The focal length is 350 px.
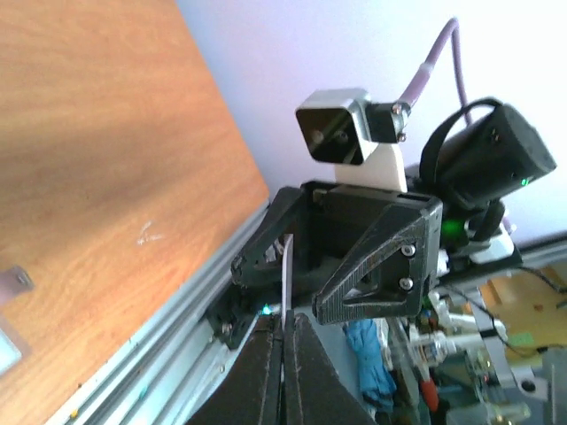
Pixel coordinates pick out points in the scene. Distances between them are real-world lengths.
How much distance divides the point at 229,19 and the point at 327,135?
0.594 m

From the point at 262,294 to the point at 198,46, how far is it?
1.740 ft

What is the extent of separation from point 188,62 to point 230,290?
420mm

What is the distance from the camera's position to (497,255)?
328mm

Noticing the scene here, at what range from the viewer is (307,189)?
0.840ft

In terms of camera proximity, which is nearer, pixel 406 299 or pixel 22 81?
pixel 406 299

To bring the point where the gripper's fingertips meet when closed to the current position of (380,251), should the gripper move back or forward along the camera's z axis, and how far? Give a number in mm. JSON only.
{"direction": "forward", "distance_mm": 80}

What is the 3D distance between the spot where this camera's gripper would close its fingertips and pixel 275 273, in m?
0.131

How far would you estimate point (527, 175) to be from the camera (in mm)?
225

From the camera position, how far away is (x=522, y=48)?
581 millimetres

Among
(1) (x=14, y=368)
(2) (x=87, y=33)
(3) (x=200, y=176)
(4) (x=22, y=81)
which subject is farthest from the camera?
(3) (x=200, y=176)

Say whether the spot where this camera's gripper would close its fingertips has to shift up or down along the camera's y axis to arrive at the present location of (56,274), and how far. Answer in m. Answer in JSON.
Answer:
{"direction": "down", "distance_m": 0.023}

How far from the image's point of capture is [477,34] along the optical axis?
0.590 metres

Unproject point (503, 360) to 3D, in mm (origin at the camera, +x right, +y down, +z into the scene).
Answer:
(451, 306, 695)

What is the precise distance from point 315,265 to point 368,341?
635 mm

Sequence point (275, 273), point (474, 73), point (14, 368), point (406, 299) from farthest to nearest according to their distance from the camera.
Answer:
1. point (474, 73)
2. point (14, 368)
3. point (275, 273)
4. point (406, 299)

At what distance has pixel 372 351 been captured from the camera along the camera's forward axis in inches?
31.29

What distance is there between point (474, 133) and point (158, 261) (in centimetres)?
34.7

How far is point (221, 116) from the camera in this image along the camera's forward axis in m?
0.674

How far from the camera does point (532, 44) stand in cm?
57.6

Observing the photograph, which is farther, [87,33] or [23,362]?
[87,33]

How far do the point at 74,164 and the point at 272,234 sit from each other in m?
0.256

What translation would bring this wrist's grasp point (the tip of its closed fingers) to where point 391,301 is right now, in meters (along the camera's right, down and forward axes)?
(0.061, 0.018, 0.099)

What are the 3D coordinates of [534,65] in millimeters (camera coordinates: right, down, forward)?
(433, -247, 585)

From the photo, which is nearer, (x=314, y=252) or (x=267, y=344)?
(x=267, y=344)

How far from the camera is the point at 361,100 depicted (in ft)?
0.631

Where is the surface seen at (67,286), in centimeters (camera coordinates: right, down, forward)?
(-19.0, 6.8, 30.7)
